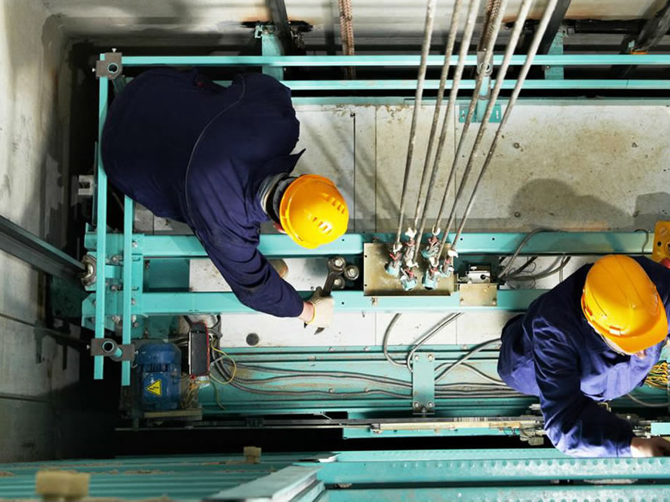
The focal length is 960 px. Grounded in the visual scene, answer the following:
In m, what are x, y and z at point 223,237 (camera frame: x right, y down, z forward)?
(-0.36, -0.05, 3.32)

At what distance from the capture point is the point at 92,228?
4.05m

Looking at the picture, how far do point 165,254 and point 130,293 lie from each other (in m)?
0.20

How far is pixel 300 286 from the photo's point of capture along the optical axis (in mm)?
4157

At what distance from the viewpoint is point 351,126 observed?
13.2ft

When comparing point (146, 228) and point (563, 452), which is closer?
point (563, 452)

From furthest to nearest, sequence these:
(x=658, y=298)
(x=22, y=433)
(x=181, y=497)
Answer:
(x=22, y=433) > (x=658, y=298) > (x=181, y=497)

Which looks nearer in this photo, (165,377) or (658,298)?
(658,298)

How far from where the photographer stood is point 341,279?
398 centimetres

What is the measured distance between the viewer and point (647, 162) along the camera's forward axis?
12.9ft

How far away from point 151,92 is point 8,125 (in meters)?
0.62

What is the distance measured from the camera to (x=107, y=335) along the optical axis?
14.5 feet

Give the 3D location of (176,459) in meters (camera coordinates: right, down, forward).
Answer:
(-0.49, 0.65, 3.15)

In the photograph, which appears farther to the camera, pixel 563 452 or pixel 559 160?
pixel 559 160

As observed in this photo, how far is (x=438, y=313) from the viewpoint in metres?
4.22

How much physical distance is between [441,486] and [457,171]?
1.77m

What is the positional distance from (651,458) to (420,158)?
6.08 feet

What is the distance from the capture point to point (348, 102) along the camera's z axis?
158 inches

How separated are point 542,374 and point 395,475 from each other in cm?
74

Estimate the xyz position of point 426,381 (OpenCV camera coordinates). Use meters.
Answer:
(0.40, 0.57, 4.22)

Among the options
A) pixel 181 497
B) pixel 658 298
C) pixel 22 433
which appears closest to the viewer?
pixel 181 497

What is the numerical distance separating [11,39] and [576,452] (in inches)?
101

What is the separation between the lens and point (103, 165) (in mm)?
3756
